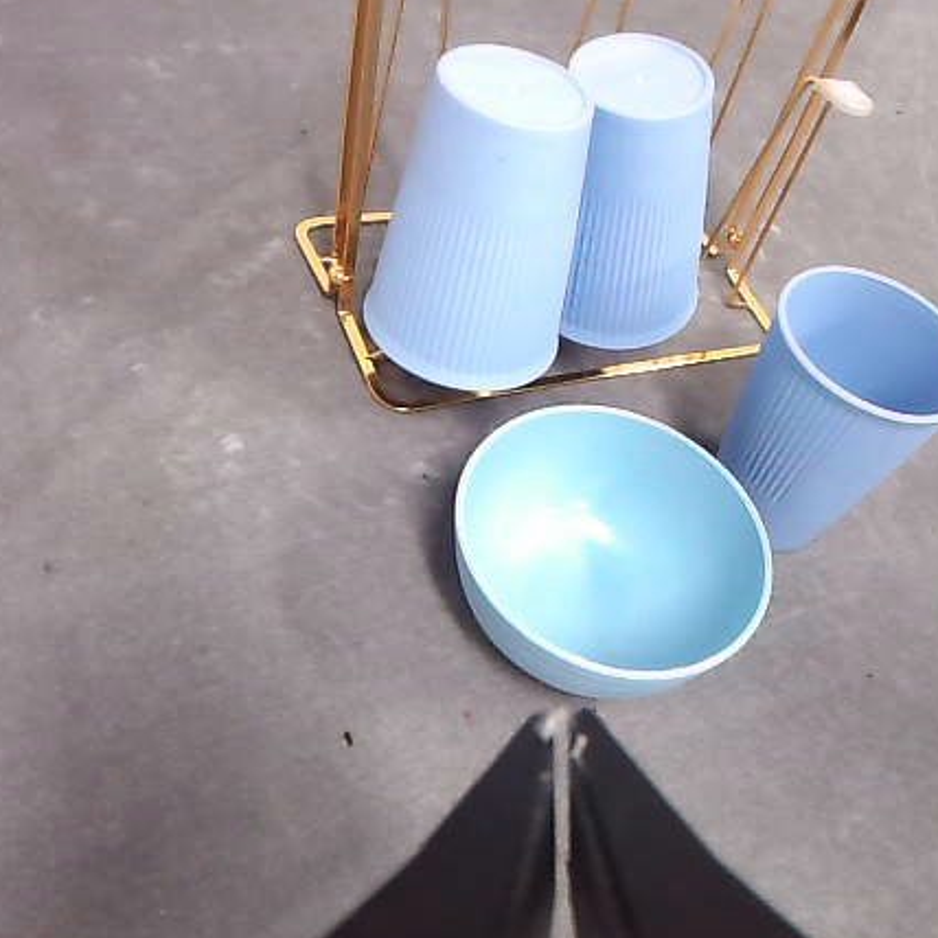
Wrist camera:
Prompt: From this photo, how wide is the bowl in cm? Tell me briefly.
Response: The bowl is approximately 11.9 cm in width.

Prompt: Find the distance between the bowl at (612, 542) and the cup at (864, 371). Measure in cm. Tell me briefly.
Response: The distance of the bowl at (612, 542) from the cup at (864, 371) is about 13.4 cm.

